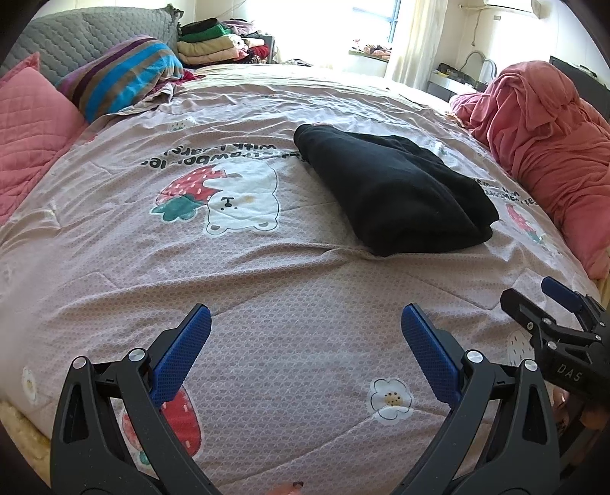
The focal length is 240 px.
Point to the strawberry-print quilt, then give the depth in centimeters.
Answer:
(248, 305), 16.1 centimeters

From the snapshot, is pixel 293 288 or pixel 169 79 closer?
pixel 293 288

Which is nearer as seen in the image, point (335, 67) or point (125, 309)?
point (125, 309)

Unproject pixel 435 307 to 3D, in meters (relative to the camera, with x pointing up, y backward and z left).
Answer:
(-0.056, -0.175, -0.113)

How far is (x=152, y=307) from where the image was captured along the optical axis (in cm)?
14.4

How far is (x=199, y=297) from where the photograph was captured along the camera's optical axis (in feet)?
0.516

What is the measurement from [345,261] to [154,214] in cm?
20.3

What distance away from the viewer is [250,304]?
162 millimetres

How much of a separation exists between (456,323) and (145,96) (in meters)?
0.898

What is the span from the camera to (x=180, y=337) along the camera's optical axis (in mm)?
72

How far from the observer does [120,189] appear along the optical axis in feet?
0.788

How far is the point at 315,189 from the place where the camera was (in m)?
0.282

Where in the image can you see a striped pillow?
(122, 72)

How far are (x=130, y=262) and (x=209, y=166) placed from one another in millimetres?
174

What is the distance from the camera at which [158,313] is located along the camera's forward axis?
141 mm

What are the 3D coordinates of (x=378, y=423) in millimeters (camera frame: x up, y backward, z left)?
(-113, -110, -46)

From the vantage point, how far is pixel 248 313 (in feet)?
0.511

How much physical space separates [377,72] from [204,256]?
3062mm

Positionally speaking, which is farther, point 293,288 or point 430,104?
point 430,104
